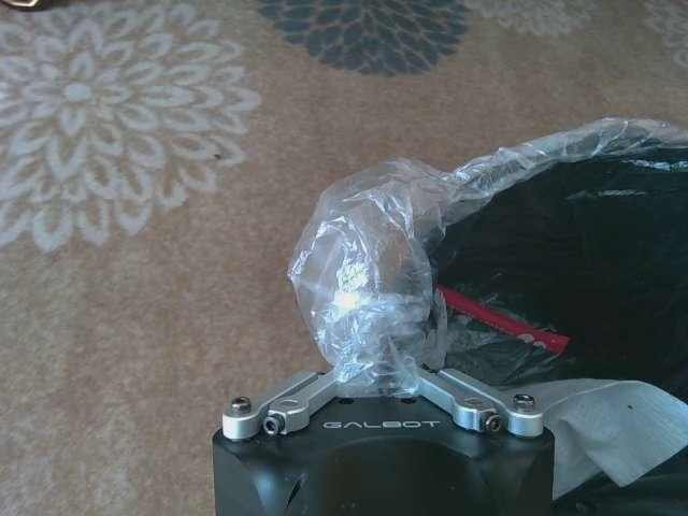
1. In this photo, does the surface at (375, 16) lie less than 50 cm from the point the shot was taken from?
no
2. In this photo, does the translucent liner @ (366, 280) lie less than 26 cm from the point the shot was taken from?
yes
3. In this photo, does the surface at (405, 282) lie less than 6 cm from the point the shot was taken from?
no
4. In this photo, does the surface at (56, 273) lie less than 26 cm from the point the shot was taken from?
no
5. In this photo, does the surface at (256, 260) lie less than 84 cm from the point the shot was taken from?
yes
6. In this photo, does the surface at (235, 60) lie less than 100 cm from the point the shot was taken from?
yes
